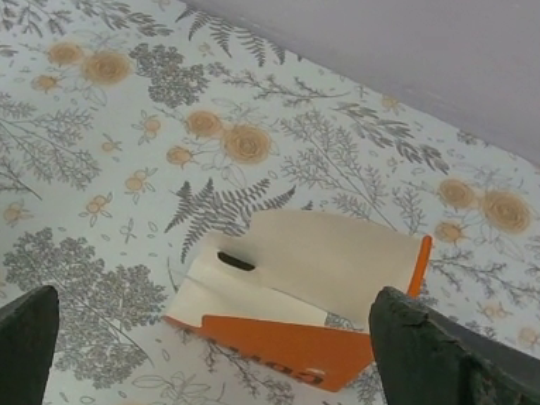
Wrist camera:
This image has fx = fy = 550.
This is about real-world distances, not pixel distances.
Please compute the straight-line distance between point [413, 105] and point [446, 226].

approximately 0.125 metres

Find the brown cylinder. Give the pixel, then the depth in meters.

not visible

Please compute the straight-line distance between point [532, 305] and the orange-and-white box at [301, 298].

approximately 0.174 metres

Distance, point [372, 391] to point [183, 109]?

approximately 0.271 metres

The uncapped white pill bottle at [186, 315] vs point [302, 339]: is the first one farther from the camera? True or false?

no uncapped white pill bottle in this image

